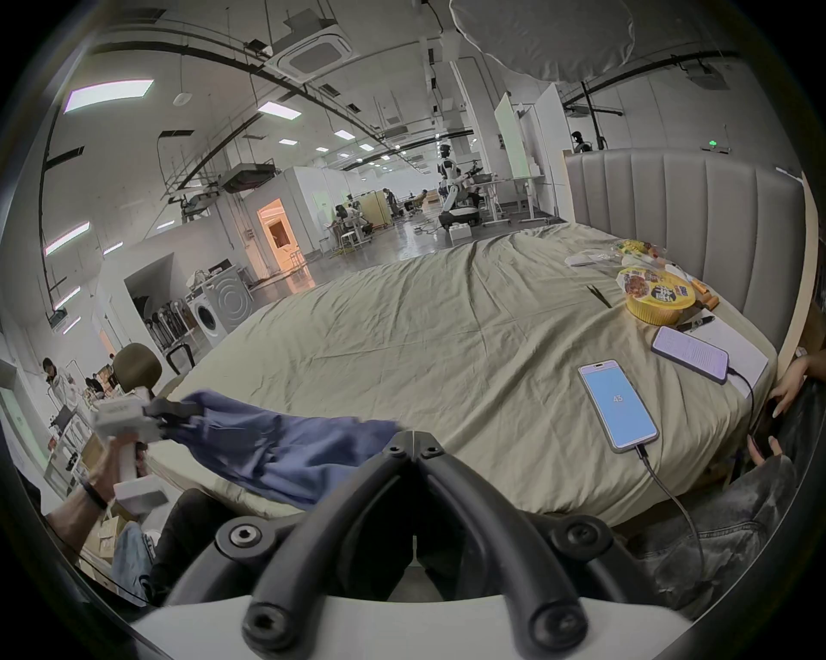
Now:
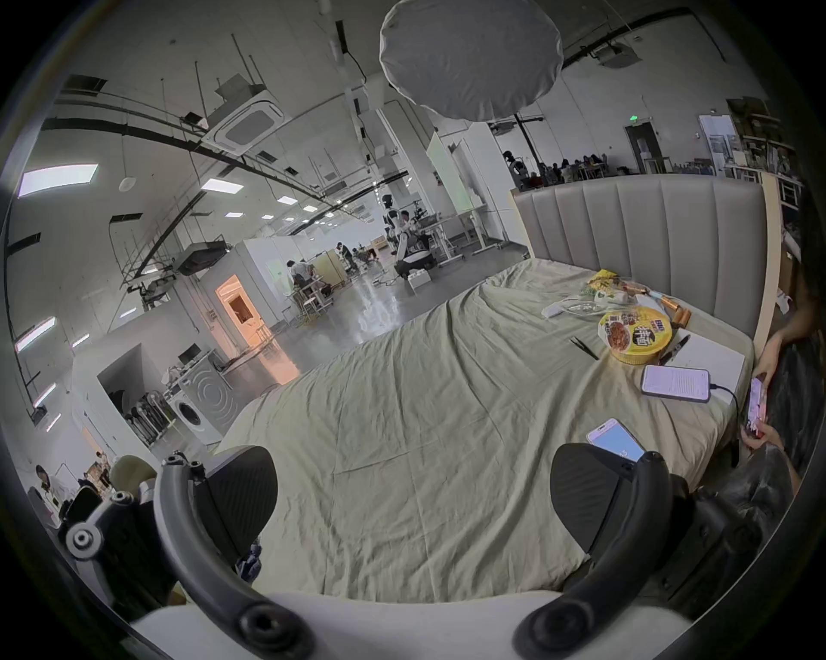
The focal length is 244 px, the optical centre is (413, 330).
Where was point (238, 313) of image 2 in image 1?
[276, 237]
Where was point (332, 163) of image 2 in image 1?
[397, 108]
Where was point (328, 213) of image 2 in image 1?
[384, 155]
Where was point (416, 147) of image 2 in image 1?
[485, 106]
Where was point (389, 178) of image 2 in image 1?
[453, 133]
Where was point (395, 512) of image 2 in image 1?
[352, 397]
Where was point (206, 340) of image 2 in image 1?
[239, 257]
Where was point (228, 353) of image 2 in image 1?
[258, 273]
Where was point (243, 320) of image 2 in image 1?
[279, 245]
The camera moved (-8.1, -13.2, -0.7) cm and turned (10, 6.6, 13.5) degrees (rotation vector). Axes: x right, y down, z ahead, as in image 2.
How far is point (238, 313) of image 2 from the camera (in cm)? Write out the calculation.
Match in image 1: (276, 237)
Lens distortion: too large to triangulate
Depth by eye: about 655.1 cm
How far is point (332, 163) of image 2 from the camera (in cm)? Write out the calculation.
Match in image 1: (397, 108)
Lens distortion: too large to triangulate
Depth by eye: about 685.7 cm
